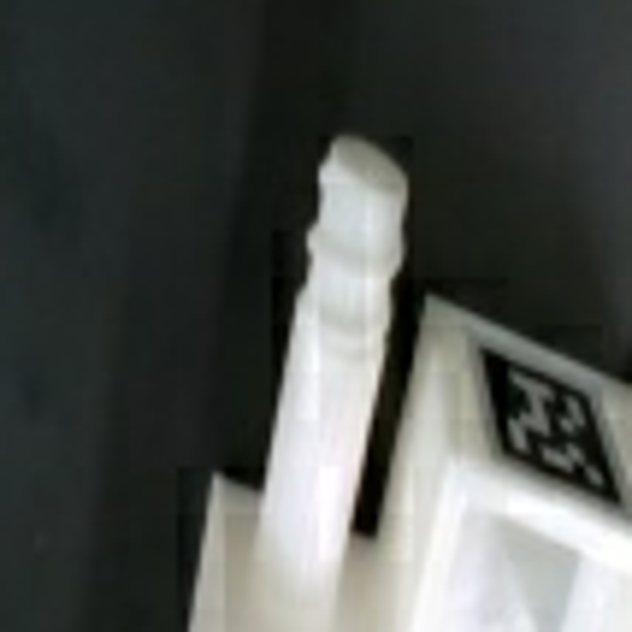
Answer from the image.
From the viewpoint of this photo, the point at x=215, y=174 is 15.6 centimetres away.
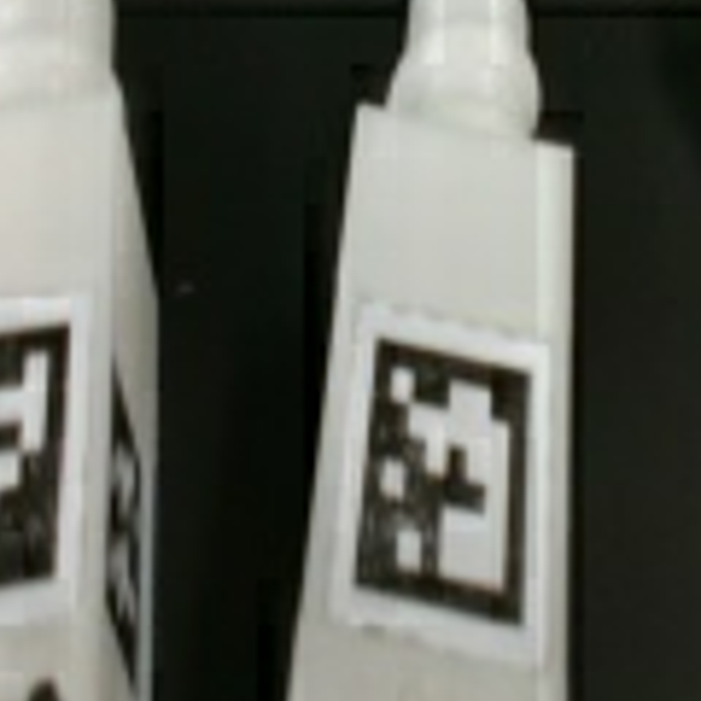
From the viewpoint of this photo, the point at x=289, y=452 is 14.3 centimetres away.
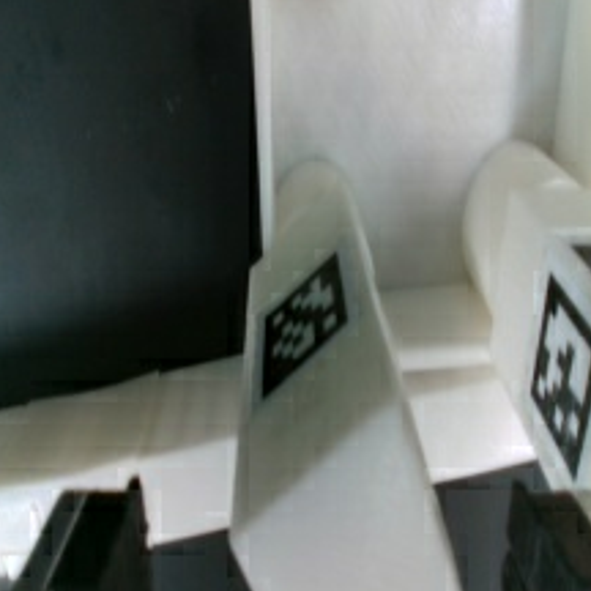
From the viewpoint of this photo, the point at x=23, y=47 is 13.6 centimetres away.
